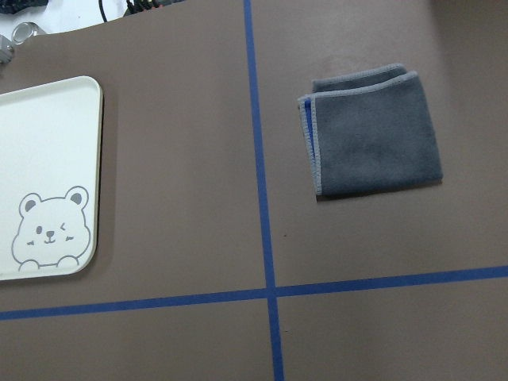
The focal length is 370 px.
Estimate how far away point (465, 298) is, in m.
0.337
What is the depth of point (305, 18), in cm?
45.4
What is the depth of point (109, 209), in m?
0.450
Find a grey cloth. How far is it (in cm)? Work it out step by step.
Pixel: (367, 125)
Opposite edges: (307, 145), (430, 120)
Size in pixels = √((430 - 307)² + (145 - 120)²) = 126 px
True size ≈ 12.6 cm
Distance from the camera = focal length · true size / size in pixels = 370 · 12.6 / 126 = 37.0 cm
